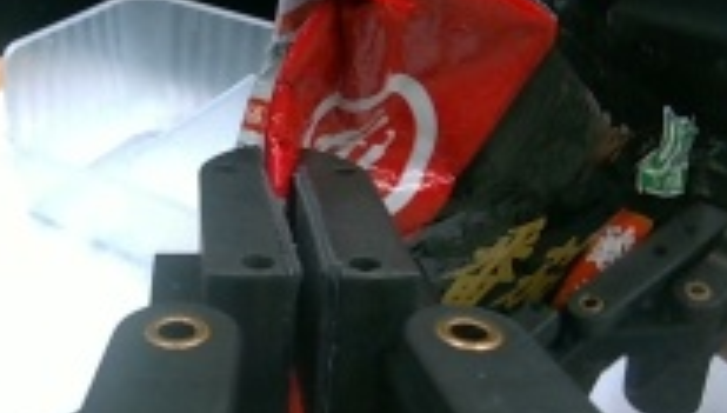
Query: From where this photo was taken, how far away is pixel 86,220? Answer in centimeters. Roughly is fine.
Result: ~39cm.
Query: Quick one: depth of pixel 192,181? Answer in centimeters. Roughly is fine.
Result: ~47cm.
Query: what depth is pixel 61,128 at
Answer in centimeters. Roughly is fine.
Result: ~43cm.
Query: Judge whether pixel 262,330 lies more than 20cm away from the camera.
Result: No.
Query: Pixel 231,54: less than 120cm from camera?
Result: Yes.
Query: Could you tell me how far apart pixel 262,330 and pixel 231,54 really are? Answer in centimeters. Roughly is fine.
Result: ~43cm.
